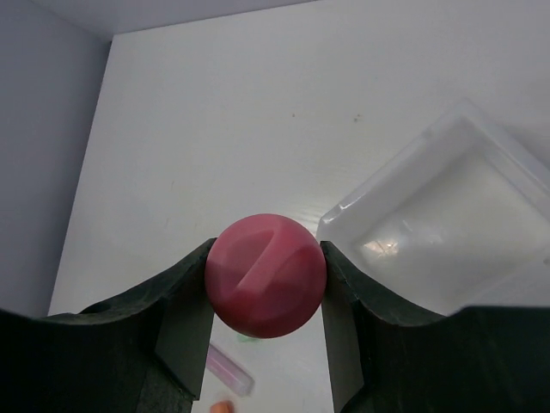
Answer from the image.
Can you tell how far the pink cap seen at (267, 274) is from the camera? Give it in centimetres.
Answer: 11.1 centimetres
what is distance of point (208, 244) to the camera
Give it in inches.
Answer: 5.3 inches
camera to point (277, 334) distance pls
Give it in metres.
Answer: 0.114 metres
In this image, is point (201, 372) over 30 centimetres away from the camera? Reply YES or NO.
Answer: NO
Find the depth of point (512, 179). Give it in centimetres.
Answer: 27.8 centimetres
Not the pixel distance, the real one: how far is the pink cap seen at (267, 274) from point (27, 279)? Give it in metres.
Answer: 0.804 metres
